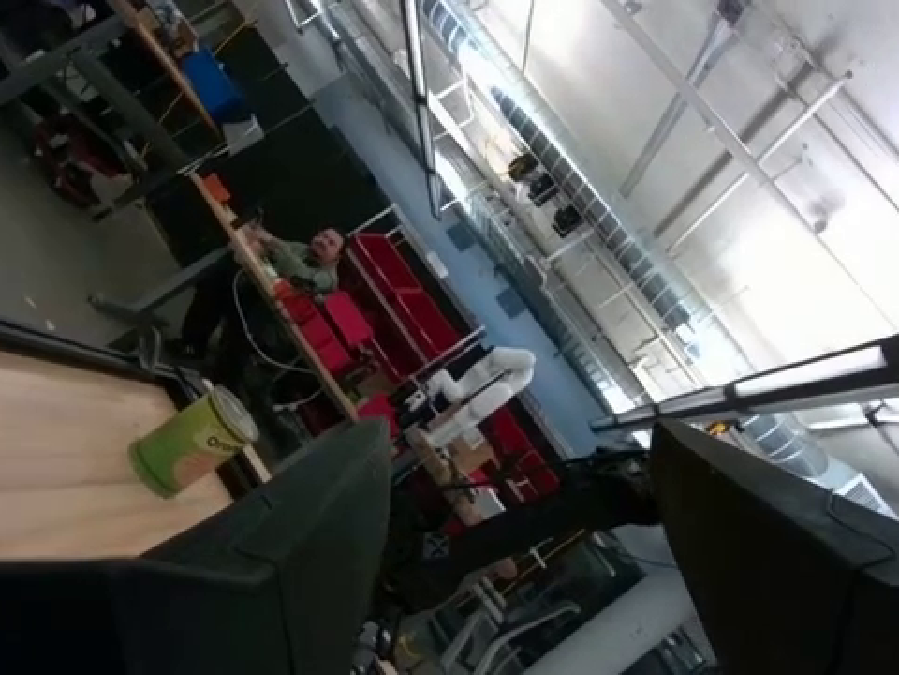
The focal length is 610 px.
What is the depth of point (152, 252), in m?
4.76
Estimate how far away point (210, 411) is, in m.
0.59
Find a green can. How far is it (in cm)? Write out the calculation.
Location: (205, 434)
Edges: (174, 417), (210, 469)
Apparent size = √((210 − 174)² + (469 − 417)²) = 63 px
Actual size ≈ 6.3 cm
Distance = focal length × actual size ÷ apparent size = 610 × 6.3 ÷ 63 = 61.0 cm
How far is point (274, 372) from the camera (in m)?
3.47
